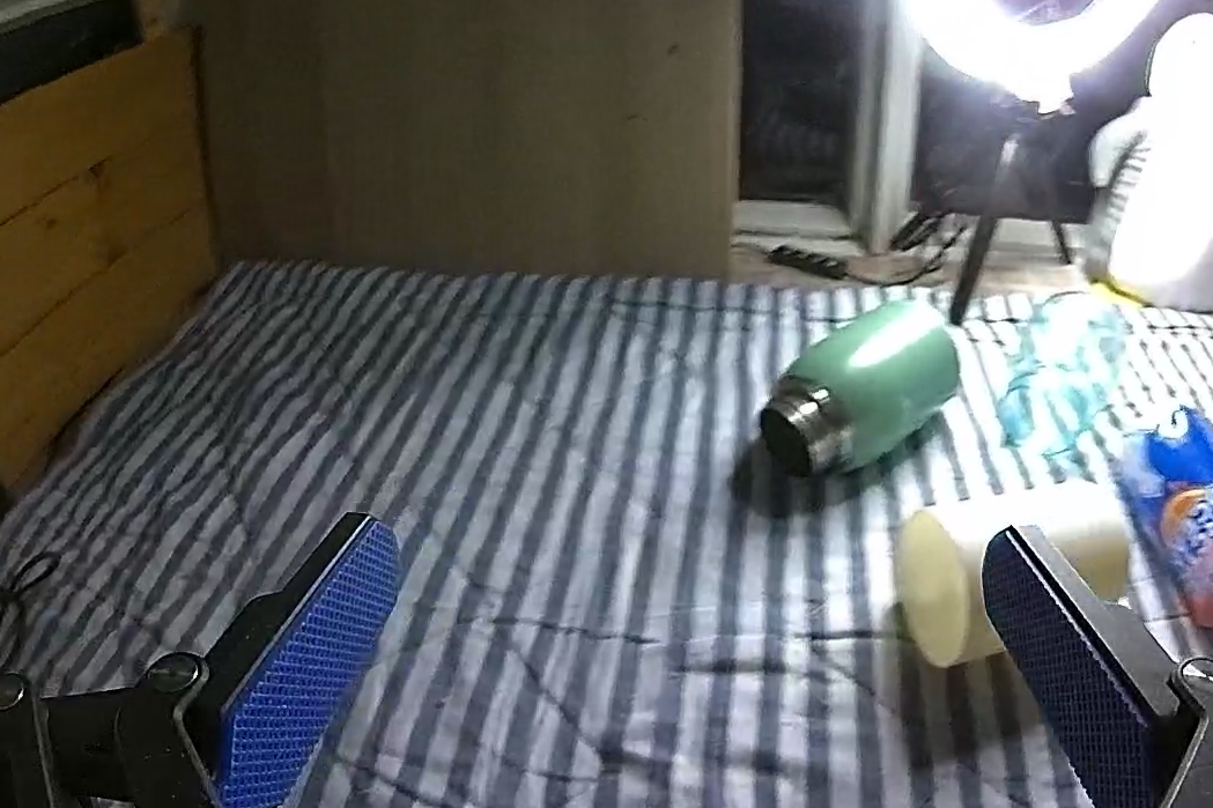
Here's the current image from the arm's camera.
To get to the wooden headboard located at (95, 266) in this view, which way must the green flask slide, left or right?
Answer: Left.
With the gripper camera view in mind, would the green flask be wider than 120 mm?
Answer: No.
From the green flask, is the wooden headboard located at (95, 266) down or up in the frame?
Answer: Up.
